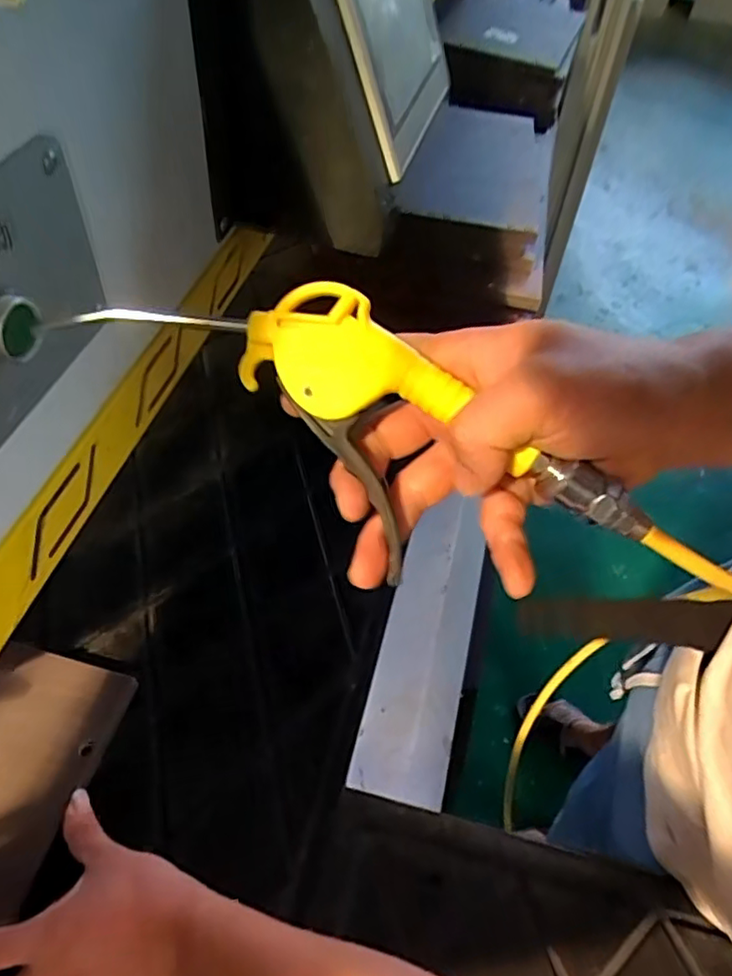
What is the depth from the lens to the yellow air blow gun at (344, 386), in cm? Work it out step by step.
Edge pixels: (33, 328), (644, 542)
Real size across the view: about 27.2 cm
Apparent size = sqrt((644 - 33)^2 + (542 - 328)^2) = 647 px
Focal length: about 620 px
Depth = focal length * real size / apparent size = 620 * 27.2 / 647 = 26.1 cm
